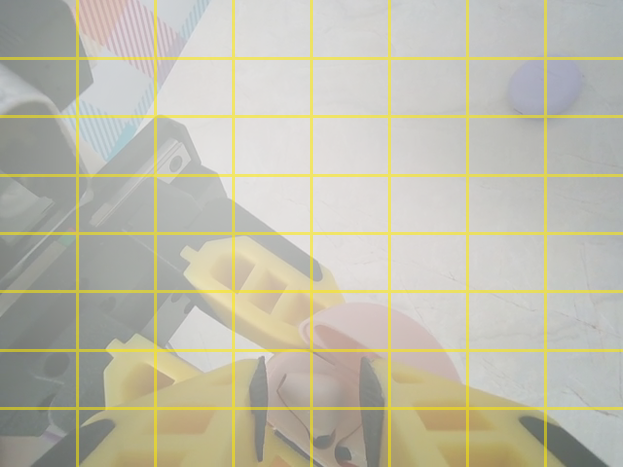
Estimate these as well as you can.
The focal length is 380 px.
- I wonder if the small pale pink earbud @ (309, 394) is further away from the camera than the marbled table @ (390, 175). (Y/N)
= N.
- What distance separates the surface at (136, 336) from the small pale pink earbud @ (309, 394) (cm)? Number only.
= 4.5
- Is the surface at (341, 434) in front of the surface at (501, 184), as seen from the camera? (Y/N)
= Y.
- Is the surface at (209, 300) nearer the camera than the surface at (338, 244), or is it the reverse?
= surface at (209, 300)
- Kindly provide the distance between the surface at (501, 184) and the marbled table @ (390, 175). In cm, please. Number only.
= 9.6
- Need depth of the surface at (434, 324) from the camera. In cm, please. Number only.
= 31.1
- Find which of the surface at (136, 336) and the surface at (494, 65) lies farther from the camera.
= surface at (494, 65)
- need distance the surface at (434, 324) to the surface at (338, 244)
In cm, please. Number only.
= 11.6
